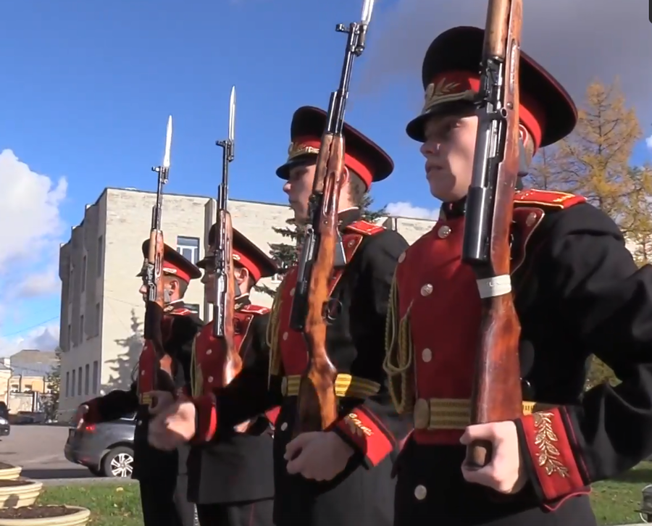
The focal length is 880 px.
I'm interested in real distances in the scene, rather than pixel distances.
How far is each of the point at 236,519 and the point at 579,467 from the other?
2.77 m

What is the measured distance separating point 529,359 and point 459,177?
0.51 m

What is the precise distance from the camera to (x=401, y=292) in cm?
239

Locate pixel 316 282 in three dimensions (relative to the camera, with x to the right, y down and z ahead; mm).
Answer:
(-31, 69, 3039)

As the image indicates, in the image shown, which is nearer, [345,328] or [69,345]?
[345,328]

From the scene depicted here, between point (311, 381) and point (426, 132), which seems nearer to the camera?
point (426, 132)

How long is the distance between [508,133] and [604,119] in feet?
62.0

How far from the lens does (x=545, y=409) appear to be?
1973mm

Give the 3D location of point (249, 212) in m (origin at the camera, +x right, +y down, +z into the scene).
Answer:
(-2.97, -1.96, 34.06)

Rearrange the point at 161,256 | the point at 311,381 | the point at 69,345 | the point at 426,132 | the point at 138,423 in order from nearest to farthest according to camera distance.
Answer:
the point at 426,132
the point at 311,381
the point at 138,423
the point at 161,256
the point at 69,345

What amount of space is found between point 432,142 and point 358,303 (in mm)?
956

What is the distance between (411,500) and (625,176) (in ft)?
59.9

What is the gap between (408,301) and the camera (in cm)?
232

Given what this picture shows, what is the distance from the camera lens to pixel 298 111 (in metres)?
4.04

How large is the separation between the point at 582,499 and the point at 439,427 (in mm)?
362

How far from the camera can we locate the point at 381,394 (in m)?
2.87

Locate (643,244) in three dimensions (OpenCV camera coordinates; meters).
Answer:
(6.62, -0.38, 18.27)

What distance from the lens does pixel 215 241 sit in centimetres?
531

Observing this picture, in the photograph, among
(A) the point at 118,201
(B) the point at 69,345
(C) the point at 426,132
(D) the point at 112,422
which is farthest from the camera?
(B) the point at 69,345

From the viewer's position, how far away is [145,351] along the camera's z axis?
253 inches

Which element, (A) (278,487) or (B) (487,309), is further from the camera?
(A) (278,487)

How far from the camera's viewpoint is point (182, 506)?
575 centimetres

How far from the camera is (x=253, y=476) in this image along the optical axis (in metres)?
4.28
